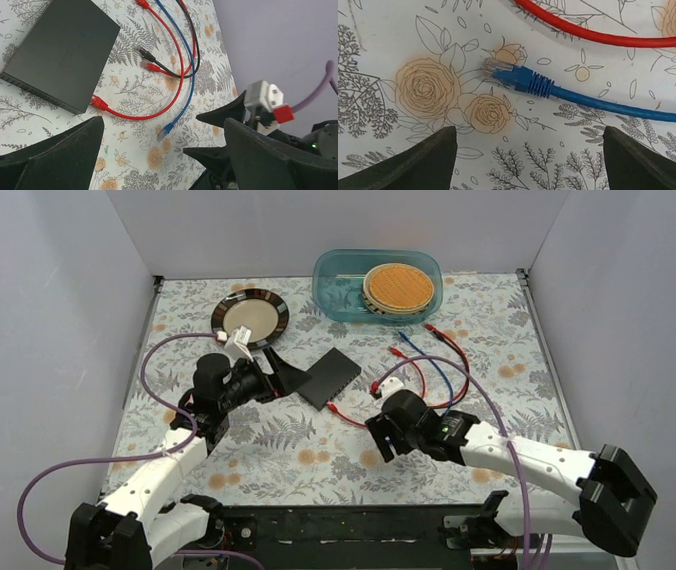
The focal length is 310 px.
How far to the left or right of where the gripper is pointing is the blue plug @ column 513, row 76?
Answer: 0.010 meters to the left.
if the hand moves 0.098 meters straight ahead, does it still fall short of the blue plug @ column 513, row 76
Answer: No.
